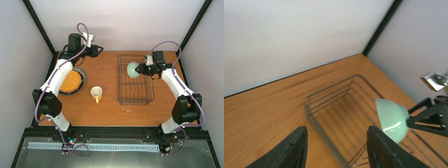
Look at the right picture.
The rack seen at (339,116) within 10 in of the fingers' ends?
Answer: Nope
